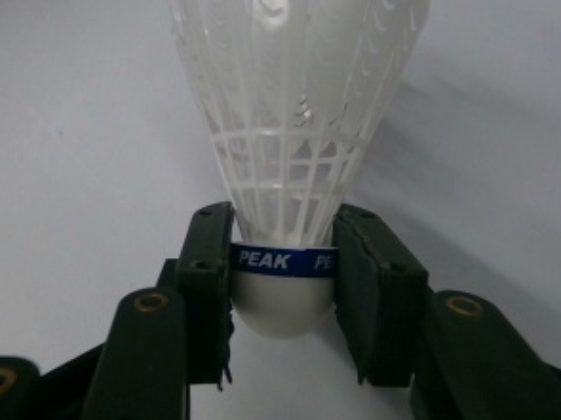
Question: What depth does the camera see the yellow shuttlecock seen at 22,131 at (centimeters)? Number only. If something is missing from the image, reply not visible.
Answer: not visible

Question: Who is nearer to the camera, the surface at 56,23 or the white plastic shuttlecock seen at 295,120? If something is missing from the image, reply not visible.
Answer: white plastic shuttlecock seen at 295,120

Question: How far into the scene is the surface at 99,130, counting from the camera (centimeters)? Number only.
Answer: 16.3

